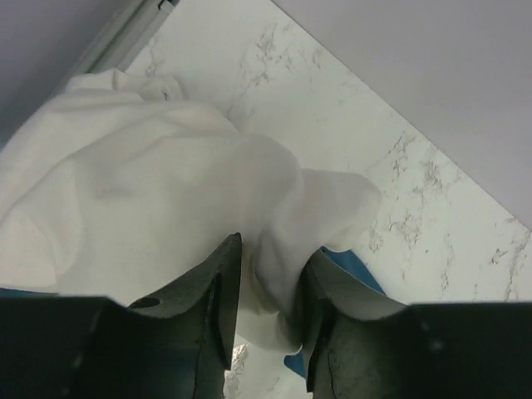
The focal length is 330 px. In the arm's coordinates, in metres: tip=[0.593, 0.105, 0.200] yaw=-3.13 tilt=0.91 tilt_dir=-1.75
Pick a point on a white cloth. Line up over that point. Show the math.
White cloth: pixel (128, 179)
Going straight down, the gripper lands at: (267, 241)
Gap right in the image ≈ -0.067 m
Gap up in the image ≈ 0.031 m
Image right, in the arm's axes = (cos(yaw), sin(yaw)) = (cos(-3.13), sin(-3.13)) = (-1.000, -0.012)
Image up, in the arm's axes = (-sin(yaw), cos(yaw)) = (0.012, -1.000)
Move = gap right × image right + gap up × image up = -0.067 × (-1.000, -0.012) + 0.031 × (0.012, -1.000) = (0.067, -0.030) m
Goal = tip + move = (0.593, 0.105) + (0.067, -0.030) = (0.660, 0.075) m
Distance to move = √(0.067² + (-0.030)²) = 0.073 m
Lined up before the move (within 0.02 m)? 0.073 ≥ 0.02, so no
